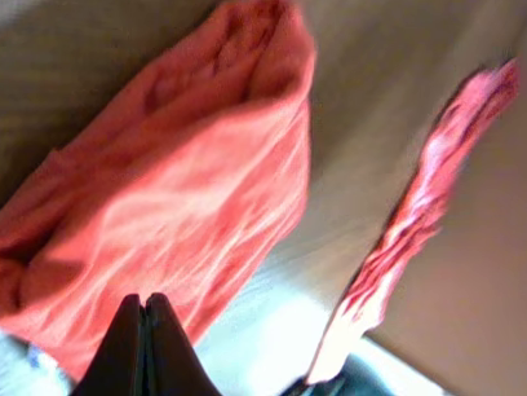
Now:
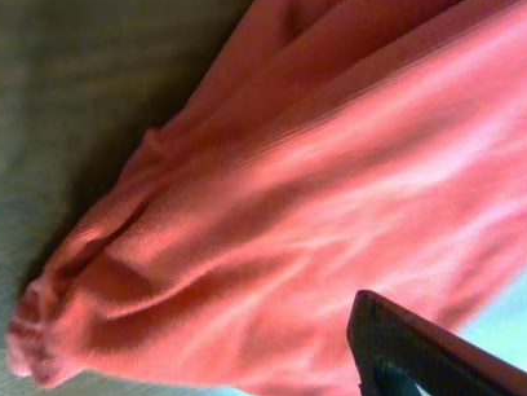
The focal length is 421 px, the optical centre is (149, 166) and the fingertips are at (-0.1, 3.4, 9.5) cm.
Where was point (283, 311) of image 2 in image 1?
[123, 286]
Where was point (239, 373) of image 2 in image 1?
[89, 336]
